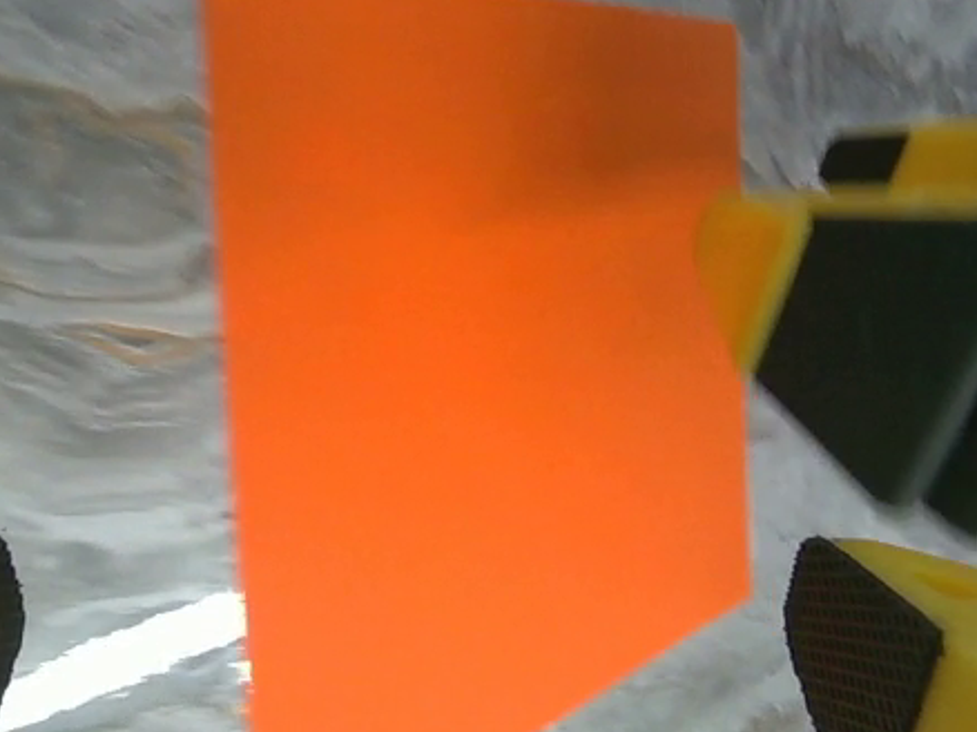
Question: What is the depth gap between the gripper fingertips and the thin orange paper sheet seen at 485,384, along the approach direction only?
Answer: 4.3 in

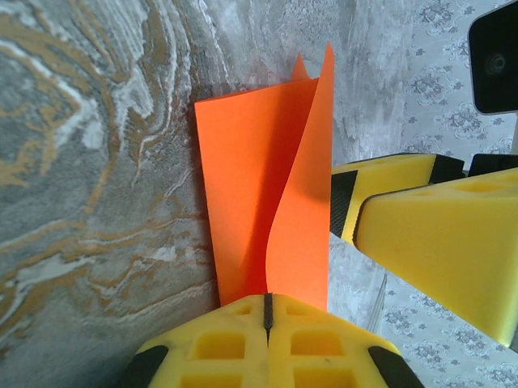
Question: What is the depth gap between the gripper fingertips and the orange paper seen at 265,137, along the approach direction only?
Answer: 0.8 in

